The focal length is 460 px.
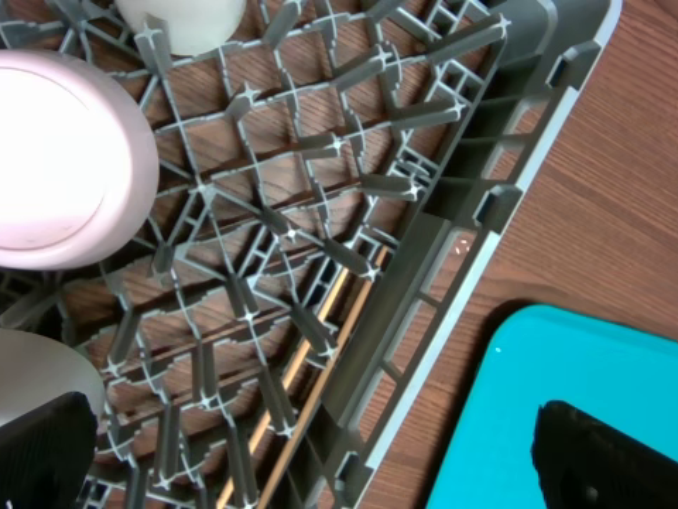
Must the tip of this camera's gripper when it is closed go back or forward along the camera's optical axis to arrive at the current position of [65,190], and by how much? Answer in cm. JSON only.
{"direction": "forward", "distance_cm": 9.8}

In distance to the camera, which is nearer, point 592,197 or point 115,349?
point 115,349

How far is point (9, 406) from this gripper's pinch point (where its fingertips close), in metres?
0.174

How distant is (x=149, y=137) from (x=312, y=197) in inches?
5.18

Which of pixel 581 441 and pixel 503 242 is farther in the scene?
pixel 503 242

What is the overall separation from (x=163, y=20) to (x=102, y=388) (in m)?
0.201

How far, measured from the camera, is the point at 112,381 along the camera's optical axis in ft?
1.017

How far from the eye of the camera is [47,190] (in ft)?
0.628

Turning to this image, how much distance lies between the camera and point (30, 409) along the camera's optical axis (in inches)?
7.81

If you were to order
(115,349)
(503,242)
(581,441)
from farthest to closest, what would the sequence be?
1. (503,242)
2. (115,349)
3. (581,441)

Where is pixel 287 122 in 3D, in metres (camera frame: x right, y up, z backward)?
(-0.037, 0.093, -0.322)

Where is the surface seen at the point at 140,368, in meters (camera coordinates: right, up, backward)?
(-0.139, -0.079, -0.313)

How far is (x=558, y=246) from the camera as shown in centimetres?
42.3

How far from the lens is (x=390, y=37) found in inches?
13.17

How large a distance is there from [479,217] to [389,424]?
0.453ft

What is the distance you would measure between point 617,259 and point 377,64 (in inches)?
12.10

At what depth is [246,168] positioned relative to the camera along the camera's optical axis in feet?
1.029

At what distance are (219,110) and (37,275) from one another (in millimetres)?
158

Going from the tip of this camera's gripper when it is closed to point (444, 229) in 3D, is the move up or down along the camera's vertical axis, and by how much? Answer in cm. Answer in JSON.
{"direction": "up", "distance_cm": 5.1}

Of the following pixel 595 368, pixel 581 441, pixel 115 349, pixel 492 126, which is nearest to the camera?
pixel 581 441

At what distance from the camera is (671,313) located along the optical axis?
482 mm

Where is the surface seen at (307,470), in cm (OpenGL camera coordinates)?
(-2.4, -15.9, -33.7)

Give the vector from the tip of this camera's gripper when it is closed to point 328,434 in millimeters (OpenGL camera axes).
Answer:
(-2, -95, -233)

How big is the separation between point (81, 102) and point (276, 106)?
0.496 ft

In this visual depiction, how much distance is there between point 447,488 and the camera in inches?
16.81

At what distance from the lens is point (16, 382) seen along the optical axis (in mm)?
200

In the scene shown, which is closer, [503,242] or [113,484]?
[113,484]
